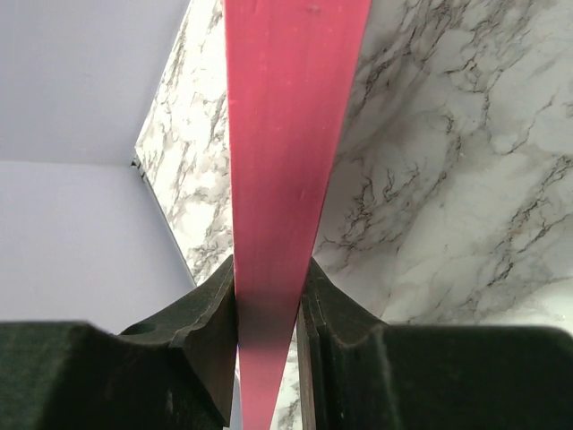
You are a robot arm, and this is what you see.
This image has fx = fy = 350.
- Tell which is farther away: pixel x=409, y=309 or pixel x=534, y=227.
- Probably pixel x=409, y=309.
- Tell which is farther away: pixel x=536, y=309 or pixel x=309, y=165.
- Probably pixel x=536, y=309.
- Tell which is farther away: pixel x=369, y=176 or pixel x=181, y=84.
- Probably pixel x=181, y=84.
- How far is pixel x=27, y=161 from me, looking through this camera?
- Roughly 706 mm from the viewpoint.
